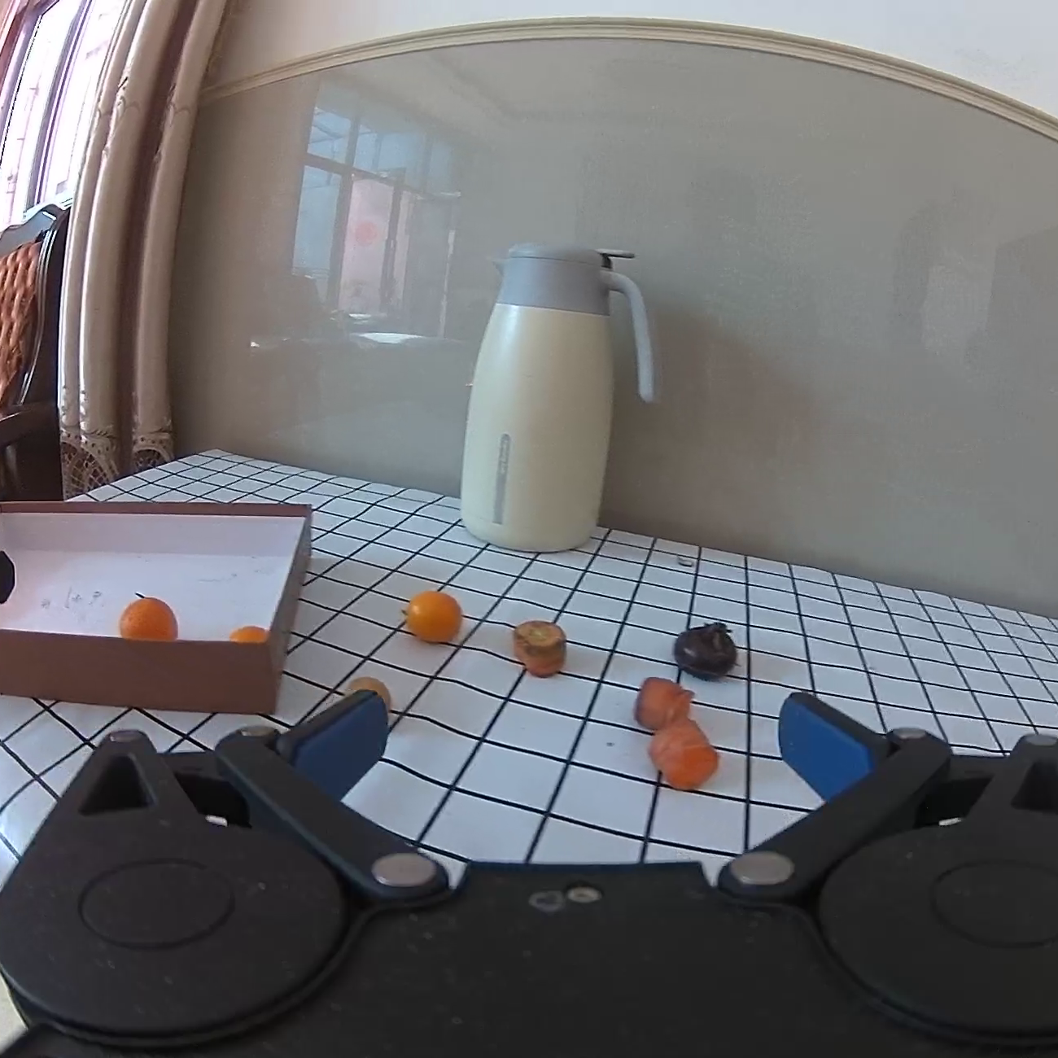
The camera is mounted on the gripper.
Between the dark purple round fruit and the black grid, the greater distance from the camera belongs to the black grid.
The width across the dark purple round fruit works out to 0.042 m.
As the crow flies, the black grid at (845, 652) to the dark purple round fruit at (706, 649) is 0.144 m.
